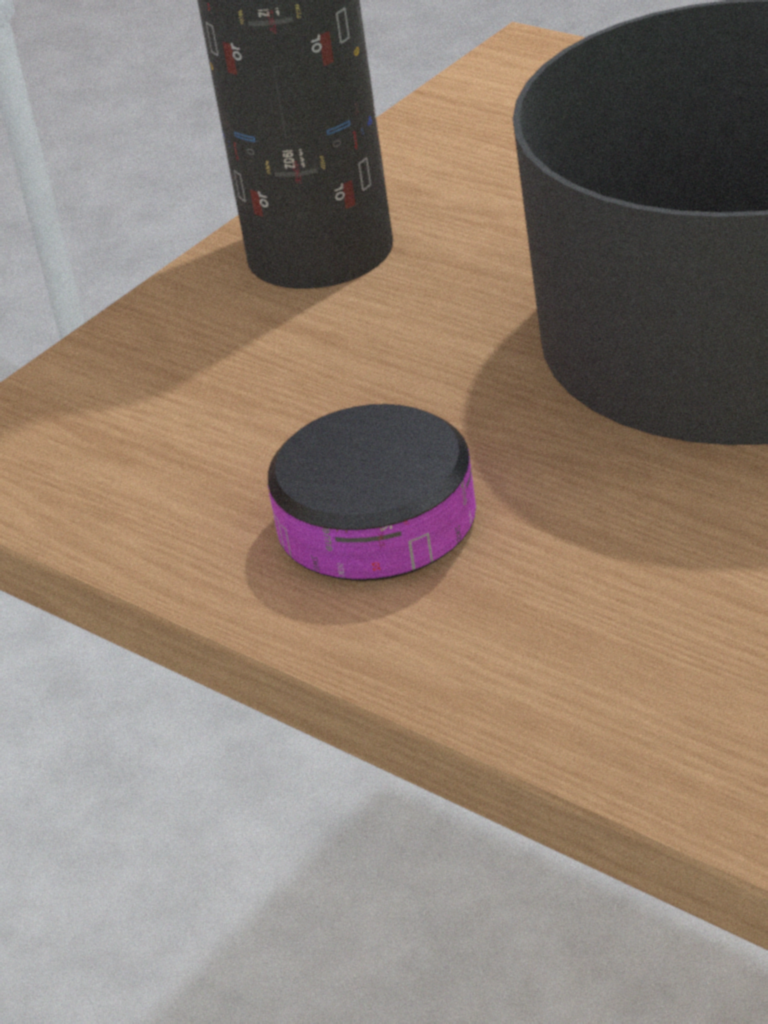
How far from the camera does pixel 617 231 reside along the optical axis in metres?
0.872

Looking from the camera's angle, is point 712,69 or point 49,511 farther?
point 712,69

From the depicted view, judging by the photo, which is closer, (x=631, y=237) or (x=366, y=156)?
(x=631, y=237)

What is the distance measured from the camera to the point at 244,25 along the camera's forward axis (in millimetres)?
979

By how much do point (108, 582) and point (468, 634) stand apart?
160 millimetres

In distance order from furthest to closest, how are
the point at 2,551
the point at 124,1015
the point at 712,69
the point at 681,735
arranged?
the point at 124,1015 → the point at 712,69 → the point at 2,551 → the point at 681,735

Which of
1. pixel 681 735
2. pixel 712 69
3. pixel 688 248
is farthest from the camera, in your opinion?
pixel 712 69

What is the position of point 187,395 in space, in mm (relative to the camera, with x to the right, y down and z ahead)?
(-92, -55, 1001)

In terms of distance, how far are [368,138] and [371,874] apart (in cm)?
74.5

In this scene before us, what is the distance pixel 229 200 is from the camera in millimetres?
2492

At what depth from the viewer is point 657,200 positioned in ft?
3.450

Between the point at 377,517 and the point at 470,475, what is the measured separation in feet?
0.169

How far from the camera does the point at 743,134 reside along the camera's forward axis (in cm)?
103.6

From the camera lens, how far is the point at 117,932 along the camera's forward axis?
5.279 ft

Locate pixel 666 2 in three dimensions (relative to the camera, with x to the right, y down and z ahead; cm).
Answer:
(36.7, -66.2, 276.5)

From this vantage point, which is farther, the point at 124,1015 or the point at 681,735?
the point at 124,1015

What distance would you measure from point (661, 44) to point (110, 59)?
1939mm

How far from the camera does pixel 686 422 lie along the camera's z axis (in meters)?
0.916

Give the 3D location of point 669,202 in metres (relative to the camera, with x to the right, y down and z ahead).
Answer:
(0.141, -0.153, 1.055)

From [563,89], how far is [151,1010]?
0.829 metres

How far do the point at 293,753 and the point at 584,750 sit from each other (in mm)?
975

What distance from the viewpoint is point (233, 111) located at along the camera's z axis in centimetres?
101.6

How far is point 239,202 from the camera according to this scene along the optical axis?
3.466ft
